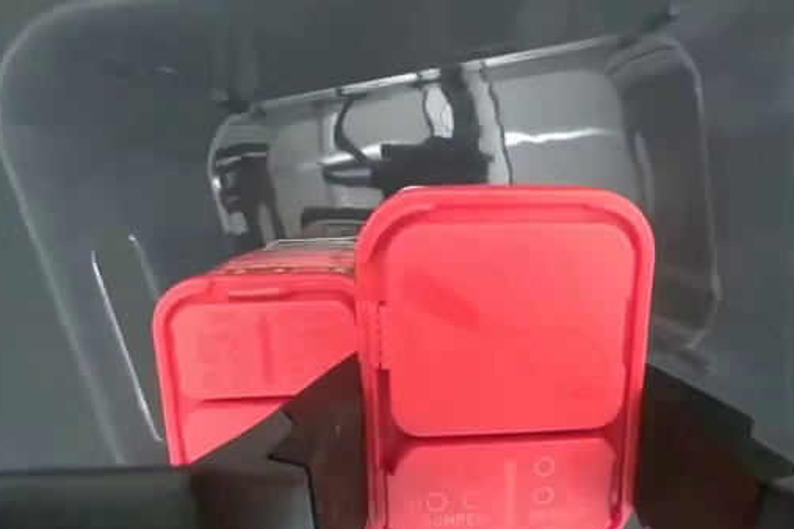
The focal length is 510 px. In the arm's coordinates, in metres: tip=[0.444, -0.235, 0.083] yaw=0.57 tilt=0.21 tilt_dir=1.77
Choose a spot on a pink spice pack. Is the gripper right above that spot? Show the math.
Pink spice pack: at (500, 368)
Spot straight below the gripper: (507, 370)
Gap right in the image ≈ -0.007 m
Gap up in the image ≈ 0.010 m
Image right, in the arm's axes = (cos(yaw), sin(yaw)) = (cos(0.57), sin(0.57)) = (0.842, 0.540)
Image up, in the arm's axes = (-sin(yaw), cos(yaw)) = (-0.540, 0.842)
Move = gap right × image right + gap up × image up = -0.007 × (0.842, 0.540) + 0.010 × (-0.540, 0.842) = (-0.011, 0.005) m
Goal = tip + move = (0.444, -0.235) + (-0.011, 0.005) = (0.433, -0.230) m
Length of the move = √((-0.011)² + 0.005²) = 0.012 m
Lined up (within 0.02 m)? 0.012 < 0.02, so yes
